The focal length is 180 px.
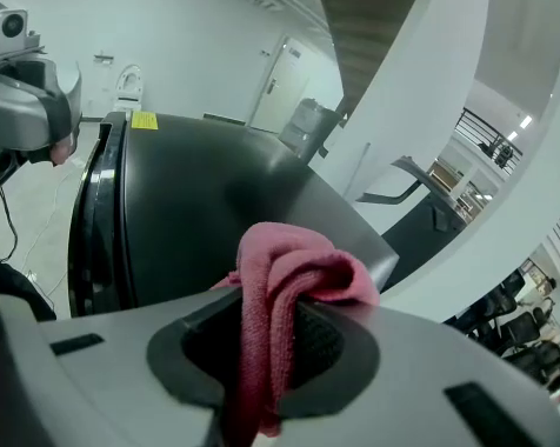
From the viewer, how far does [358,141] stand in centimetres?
109.2

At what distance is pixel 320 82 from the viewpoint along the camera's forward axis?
338.4cm

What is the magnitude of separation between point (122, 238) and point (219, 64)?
3.54 meters

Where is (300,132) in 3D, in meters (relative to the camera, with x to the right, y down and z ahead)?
(0.307, -1.263, 2.262)

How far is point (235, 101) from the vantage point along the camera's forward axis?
290.8 centimetres

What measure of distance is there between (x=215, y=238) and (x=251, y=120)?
13.147 feet

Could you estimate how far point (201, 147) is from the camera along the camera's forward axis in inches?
9.33

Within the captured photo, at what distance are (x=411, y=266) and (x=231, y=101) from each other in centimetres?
369.7

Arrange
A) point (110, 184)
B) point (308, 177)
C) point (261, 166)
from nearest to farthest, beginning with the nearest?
1. point (110, 184)
2. point (261, 166)
3. point (308, 177)

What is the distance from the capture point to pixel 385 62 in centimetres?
72.6

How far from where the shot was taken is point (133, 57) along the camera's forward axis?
138.3 cm

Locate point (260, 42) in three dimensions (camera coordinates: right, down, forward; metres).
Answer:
(-0.274, -3.189, 2.177)

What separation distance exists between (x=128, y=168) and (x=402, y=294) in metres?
1.00

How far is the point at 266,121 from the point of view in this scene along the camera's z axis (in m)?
3.64

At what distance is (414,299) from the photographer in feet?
2.22

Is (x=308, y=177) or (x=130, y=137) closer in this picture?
(x=130, y=137)

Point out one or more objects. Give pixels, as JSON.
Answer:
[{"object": "cloth", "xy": [285, 301]}]

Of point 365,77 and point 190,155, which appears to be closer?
point 190,155
